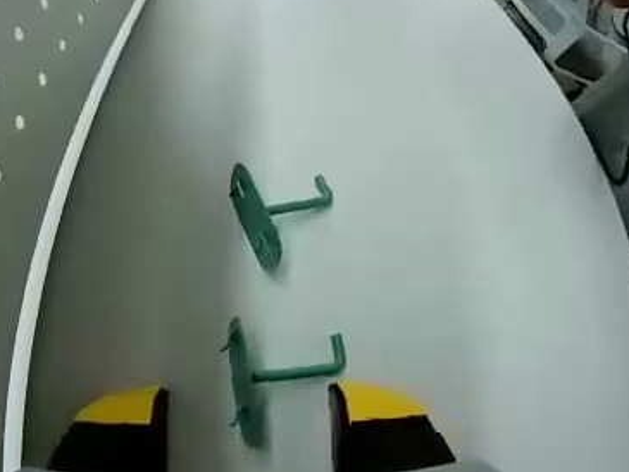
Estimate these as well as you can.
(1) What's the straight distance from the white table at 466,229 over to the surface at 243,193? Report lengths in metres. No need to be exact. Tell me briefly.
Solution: roughly 0.11 metres
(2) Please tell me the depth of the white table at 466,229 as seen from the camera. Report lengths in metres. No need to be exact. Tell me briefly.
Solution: 0.17 metres from the camera.
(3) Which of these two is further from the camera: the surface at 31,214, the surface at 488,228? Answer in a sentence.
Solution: I think the surface at 488,228.
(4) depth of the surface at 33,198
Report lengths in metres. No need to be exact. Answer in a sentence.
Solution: Its depth is about 0.12 metres.
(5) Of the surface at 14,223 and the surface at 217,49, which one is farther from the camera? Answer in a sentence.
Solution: I'd go with the surface at 217,49.
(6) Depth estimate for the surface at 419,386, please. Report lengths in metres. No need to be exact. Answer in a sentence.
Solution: The depth is 0.13 metres.
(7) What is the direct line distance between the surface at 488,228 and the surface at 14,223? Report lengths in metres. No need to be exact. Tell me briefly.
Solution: About 0.21 metres apart.
